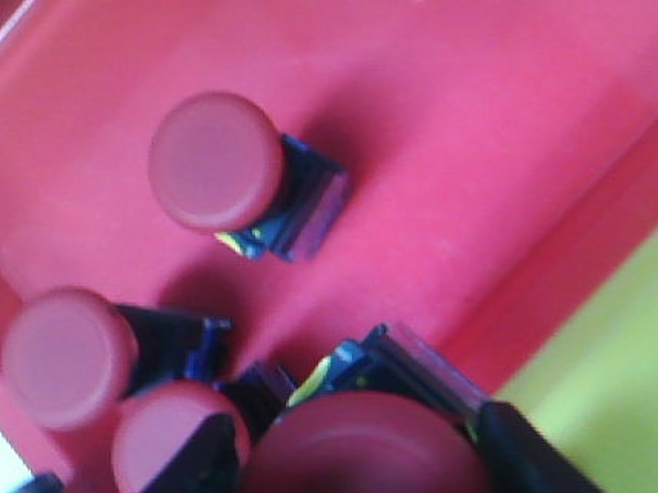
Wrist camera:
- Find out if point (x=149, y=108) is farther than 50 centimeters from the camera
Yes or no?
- no
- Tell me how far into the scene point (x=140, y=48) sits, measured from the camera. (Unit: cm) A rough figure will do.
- 30 centimeters
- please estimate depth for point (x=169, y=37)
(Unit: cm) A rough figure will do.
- 30 centimeters
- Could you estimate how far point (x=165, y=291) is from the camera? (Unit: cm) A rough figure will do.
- 29 centimeters
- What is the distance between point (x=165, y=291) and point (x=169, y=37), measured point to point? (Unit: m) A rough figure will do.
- 0.10 meters
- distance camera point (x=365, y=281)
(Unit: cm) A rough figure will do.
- 27 centimeters
